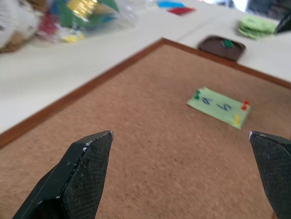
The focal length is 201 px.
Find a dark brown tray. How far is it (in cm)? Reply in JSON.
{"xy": [208, 48], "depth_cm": 38.7}
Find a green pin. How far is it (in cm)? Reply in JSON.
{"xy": [228, 43], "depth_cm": 40.5}
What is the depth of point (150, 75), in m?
0.331
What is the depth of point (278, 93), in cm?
31.6
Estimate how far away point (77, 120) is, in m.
0.252
